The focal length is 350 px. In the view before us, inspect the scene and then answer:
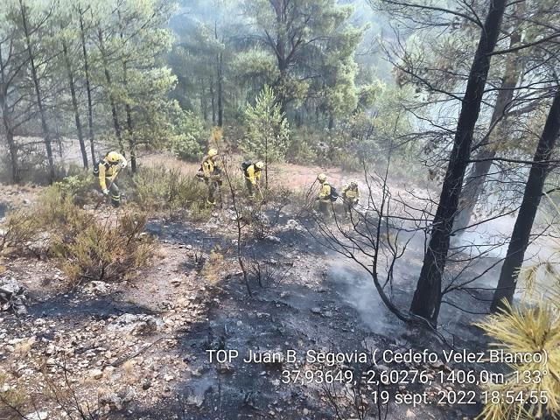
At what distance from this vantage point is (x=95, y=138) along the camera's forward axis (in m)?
11.1

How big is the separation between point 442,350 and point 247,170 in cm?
677

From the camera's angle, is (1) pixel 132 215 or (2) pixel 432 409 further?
(1) pixel 132 215

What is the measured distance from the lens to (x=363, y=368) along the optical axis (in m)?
4.46

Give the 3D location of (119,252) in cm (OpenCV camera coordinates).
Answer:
(-278, 73, 614)

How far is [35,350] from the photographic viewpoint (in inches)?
163

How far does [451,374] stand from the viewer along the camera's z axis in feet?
15.2

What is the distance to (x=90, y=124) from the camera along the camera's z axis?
1095cm

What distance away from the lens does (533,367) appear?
1.39 m

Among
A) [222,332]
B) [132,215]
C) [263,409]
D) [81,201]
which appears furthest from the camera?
[81,201]

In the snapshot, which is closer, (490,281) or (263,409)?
(263,409)

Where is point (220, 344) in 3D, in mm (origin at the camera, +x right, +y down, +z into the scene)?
(-765, 1739, 4594)

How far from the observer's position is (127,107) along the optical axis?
10.9m

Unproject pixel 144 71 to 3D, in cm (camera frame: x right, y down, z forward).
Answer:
(-428, -439, 1123)

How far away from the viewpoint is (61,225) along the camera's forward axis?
7.41 metres

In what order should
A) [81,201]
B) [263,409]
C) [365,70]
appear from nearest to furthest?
[263,409], [81,201], [365,70]

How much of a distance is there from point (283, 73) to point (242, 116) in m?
3.22

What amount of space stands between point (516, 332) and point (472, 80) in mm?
3630

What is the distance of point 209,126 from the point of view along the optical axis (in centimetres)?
1992

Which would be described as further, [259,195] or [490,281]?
[259,195]

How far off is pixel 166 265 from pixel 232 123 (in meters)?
14.0

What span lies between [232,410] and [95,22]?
1092 centimetres

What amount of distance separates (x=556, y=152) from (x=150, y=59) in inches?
417
